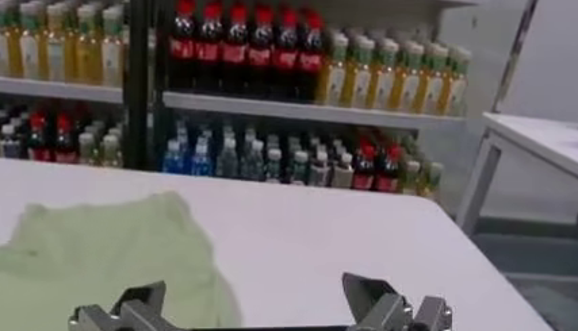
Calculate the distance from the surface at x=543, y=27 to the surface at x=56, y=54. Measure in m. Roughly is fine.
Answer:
1.8 m
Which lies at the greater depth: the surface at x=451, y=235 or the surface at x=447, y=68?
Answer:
the surface at x=447, y=68
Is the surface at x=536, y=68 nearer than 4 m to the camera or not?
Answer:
yes
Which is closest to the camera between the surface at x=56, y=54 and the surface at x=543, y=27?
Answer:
the surface at x=56, y=54
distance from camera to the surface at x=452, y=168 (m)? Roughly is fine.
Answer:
1.4 m
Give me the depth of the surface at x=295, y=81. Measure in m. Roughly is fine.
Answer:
1.3 m
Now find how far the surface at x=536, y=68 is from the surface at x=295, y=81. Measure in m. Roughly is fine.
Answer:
1.2 m
